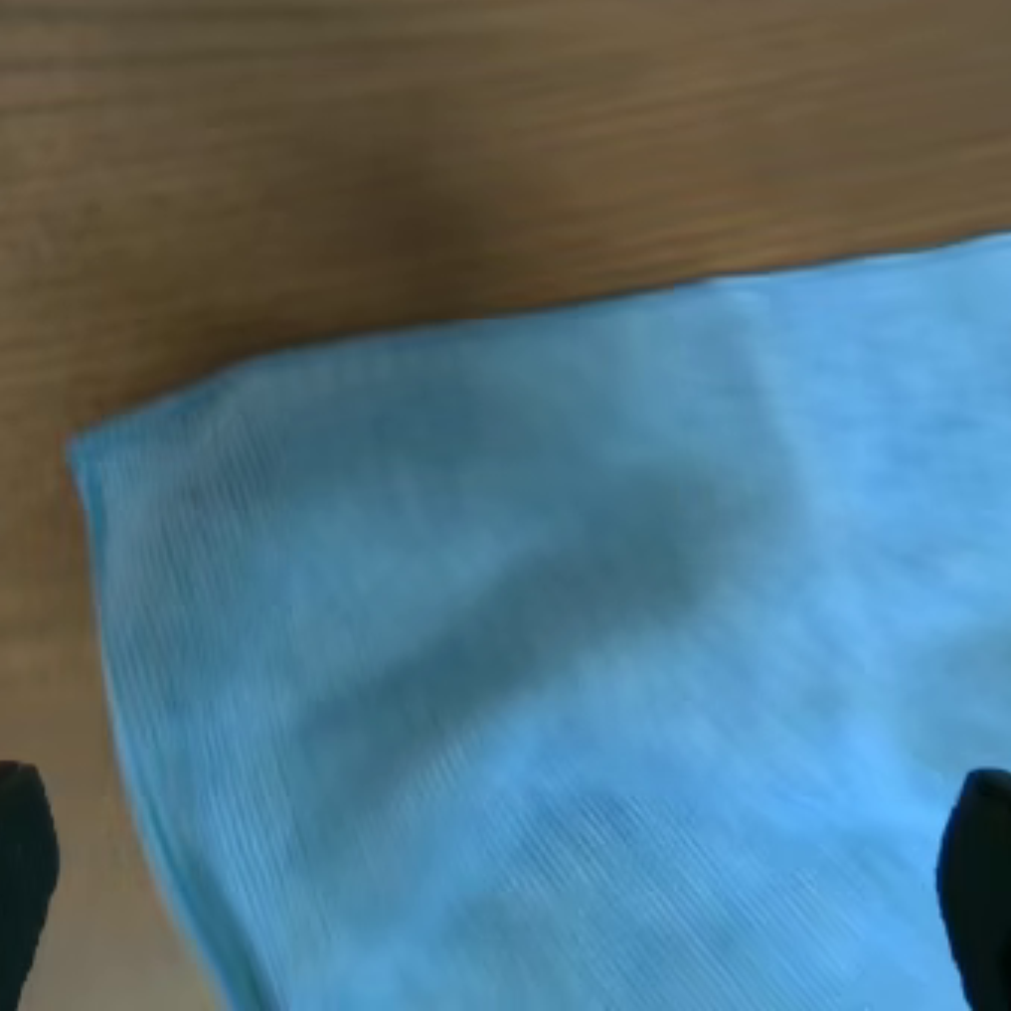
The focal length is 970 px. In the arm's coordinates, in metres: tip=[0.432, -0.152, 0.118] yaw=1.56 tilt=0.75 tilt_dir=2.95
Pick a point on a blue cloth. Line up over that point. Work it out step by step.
Blue cloth: pixel (606, 589)
Spot straight below the gripper: (388, 779)
Gap right in the image: about 0.050 m
Gap up in the image: about 0.044 m
Image right, in the arm's axes = (cos(yaw), sin(yaw)) = (cos(1.56), sin(1.56)) = (0.011, 1.000)
Image up, in the arm's axes = (-sin(yaw), cos(yaw)) = (-1.000, 0.011)
Move = gap right * image right + gap up * image up = 0.050 * (0.011, 1.000) + 0.044 * (-1.000, 0.011) = (-0.043, 0.050) m
Goal = tip + move = (0.432, -0.152) + (-0.043, 0.050) = (0.389, -0.102) m
Distance to move = sqrt((-0.043)^2 + 0.050^2) = 0.066 m
Lined up before the move (within 0.02 m)? 0.066 >= 0.02, so no
